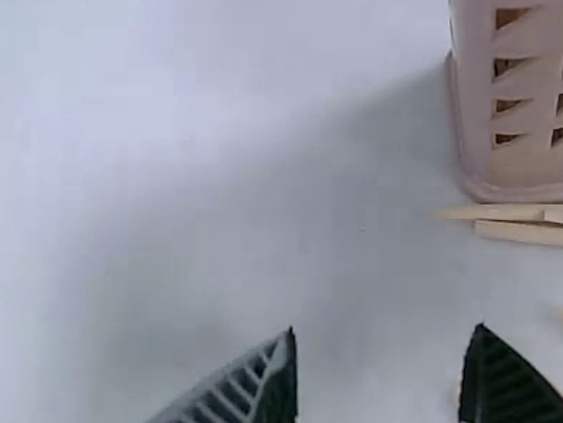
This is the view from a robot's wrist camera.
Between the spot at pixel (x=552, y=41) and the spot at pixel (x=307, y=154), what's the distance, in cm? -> 10.7
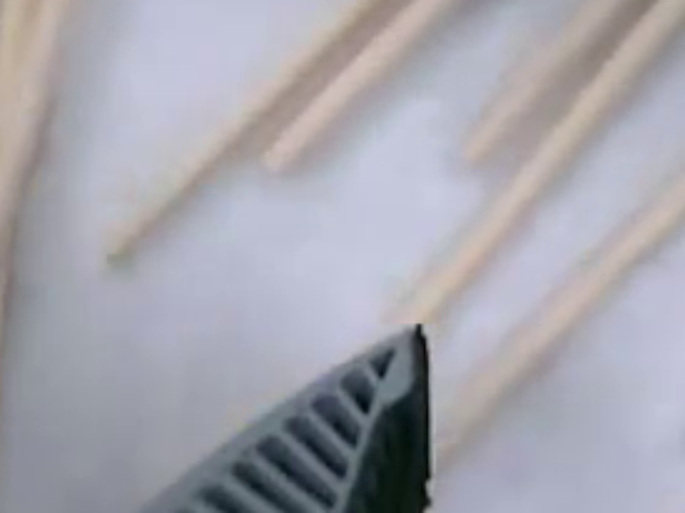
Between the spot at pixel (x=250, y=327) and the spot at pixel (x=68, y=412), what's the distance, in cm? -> 3.8
